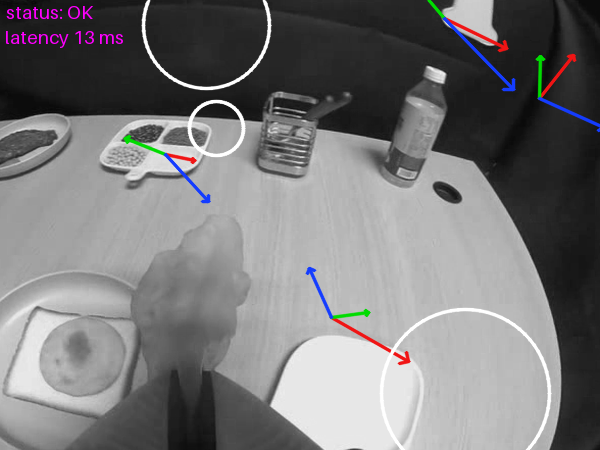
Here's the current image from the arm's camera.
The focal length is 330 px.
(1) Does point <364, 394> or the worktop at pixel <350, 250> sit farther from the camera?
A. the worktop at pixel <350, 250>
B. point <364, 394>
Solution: A
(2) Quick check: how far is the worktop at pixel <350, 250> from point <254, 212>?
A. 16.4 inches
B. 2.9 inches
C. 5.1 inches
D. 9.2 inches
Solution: C
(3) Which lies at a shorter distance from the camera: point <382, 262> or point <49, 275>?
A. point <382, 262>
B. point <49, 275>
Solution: B
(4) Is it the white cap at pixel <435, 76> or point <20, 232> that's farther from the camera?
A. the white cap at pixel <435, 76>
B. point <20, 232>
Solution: A
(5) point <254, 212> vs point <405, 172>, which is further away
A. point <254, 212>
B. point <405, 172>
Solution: B
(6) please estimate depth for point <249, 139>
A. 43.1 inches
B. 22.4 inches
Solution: B
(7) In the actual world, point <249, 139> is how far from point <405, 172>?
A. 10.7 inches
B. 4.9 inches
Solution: A
